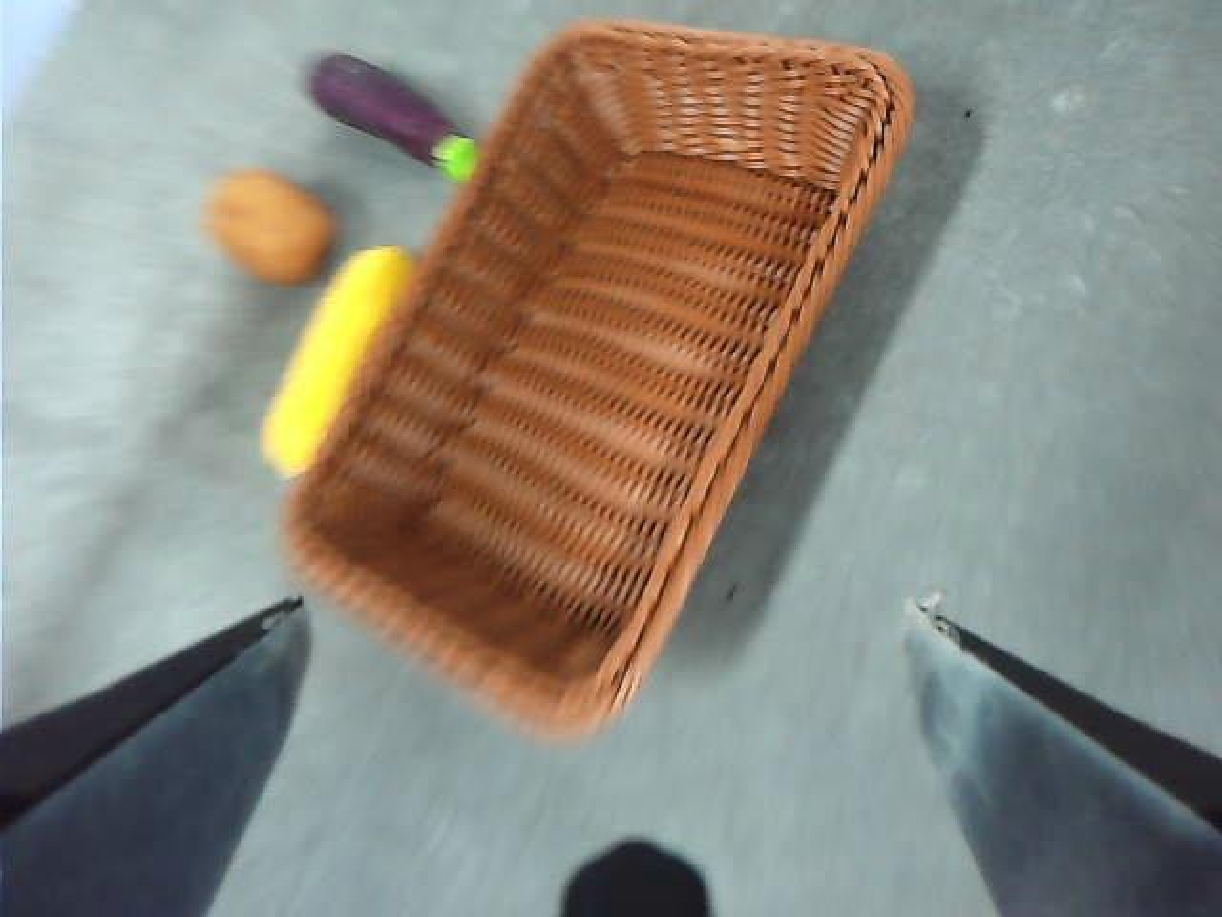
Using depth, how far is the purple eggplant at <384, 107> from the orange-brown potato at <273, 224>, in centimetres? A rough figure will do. About 9 centimetres apart.
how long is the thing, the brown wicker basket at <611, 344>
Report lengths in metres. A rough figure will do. Roughly 0.29 metres.
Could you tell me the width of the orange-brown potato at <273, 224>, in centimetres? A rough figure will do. 7 centimetres wide.
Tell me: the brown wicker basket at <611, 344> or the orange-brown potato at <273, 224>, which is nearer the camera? I'd say the brown wicker basket.
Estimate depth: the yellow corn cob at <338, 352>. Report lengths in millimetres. I'd estimate 438 millimetres.
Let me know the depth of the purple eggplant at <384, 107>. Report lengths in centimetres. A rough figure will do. Depth: 49 centimetres.
